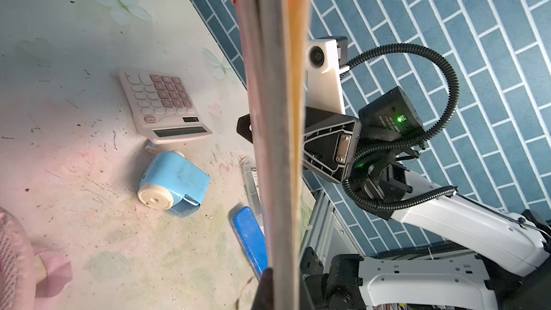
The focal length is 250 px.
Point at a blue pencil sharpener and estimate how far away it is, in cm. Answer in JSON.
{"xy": [174, 183], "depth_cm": 35.5}
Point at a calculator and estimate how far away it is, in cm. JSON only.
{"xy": [166, 118], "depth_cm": 42.5}
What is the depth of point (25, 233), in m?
0.224
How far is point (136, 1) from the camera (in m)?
0.511
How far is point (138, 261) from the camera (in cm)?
33.3
